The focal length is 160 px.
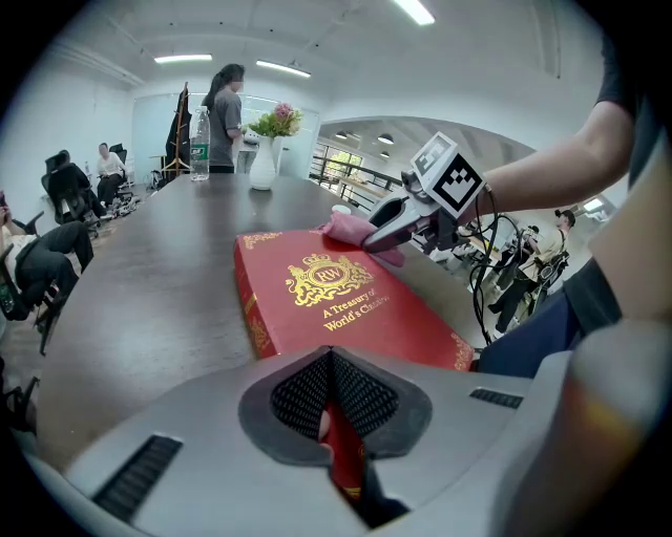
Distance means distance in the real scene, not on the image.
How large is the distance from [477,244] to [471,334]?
2294 millimetres

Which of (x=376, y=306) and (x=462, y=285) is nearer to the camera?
(x=376, y=306)

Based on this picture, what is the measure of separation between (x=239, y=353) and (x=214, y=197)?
49.4 centimetres

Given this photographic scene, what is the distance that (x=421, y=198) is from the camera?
0.181 metres

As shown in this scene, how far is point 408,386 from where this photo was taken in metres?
0.059

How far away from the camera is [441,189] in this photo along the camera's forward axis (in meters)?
0.148

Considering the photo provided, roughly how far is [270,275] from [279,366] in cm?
9.6

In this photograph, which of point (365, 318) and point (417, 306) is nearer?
point (365, 318)

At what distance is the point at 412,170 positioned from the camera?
0.189 meters

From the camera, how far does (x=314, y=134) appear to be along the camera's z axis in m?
3.689

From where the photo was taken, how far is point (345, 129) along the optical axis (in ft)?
12.910

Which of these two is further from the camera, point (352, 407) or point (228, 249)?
point (228, 249)

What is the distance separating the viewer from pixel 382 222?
0.864 ft

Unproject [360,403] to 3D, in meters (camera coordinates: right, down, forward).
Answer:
(0.017, 0.081, 0.076)

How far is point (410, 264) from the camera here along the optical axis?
1.163ft

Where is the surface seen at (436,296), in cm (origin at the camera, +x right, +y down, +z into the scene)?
(20.9, 5.7, 27.9)

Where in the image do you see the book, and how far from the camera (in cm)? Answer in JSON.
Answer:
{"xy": [336, 303], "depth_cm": 15.1}

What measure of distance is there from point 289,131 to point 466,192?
1.837 ft
